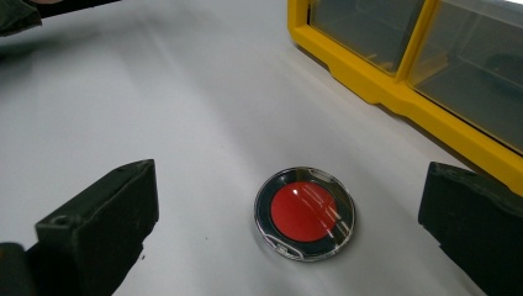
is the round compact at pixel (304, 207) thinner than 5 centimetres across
nope
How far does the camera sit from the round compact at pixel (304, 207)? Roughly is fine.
17 centimetres
